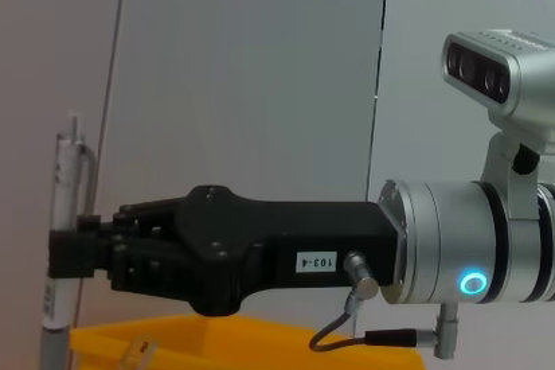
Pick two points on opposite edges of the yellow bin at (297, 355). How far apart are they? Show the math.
Actual span ≈ 22.1 cm
Endpoints: (78, 355), (419, 355)
Span in the image = 419 − 78 = 341 px
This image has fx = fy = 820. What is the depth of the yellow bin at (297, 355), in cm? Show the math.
Distance from the camera = focal length × actual span / span in the image = 820 × 22.1 / 341 = 53.1 cm
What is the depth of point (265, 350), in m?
0.611
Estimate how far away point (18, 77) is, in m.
0.518
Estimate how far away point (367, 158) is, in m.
0.939
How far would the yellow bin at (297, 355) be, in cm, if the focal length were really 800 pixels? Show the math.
Distance from the camera = focal length × actual span / span in the image = 800 × 22.1 / 341 = 51.8 cm
